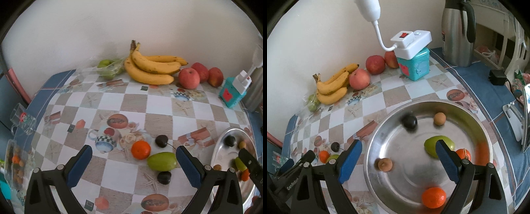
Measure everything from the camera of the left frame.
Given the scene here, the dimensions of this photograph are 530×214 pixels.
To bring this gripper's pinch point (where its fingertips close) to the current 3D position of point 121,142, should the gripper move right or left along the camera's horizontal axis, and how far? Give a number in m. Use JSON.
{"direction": "left", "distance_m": 0.025}

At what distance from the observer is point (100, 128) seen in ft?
0.771

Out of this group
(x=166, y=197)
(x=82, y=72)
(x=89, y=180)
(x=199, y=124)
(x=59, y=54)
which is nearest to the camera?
(x=166, y=197)

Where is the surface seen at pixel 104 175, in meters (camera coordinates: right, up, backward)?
(-0.057, -0.120, -0.173)

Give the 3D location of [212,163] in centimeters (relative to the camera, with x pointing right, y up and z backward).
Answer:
(15.3, -9.1, -13.4)

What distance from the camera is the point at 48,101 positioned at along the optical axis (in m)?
0.322

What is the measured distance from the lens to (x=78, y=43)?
0.338 m

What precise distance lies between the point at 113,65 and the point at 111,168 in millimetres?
308

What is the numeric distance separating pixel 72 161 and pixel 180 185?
19.1cm

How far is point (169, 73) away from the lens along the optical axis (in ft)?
0.931

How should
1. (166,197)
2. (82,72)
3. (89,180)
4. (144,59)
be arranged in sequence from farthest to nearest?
(82,72) > (144,59) > (89,180) > (166,197)

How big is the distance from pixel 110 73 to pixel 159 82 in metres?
0.162

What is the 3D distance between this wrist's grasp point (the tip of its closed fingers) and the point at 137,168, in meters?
0.083

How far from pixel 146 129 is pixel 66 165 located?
18.3 centimetres

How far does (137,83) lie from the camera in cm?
31.5

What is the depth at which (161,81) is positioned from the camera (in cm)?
28.4

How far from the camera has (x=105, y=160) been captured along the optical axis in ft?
0.630

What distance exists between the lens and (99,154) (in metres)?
0.200

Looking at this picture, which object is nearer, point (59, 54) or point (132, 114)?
point (132, 114)

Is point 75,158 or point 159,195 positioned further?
point 159,195

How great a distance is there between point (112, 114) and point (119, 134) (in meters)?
0.059

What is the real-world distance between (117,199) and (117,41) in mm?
499

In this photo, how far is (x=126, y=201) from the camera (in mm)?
141

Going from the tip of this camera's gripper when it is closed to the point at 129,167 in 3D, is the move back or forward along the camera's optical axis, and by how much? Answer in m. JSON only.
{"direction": "forward", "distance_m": 0.050}

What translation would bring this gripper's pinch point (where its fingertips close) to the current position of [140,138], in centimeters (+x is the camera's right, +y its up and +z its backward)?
(1.5, -1.3, -8.4)

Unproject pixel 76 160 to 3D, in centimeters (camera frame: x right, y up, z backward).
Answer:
(-5.0, -3.9, -7.4)

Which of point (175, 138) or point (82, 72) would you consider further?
point (82, 72)
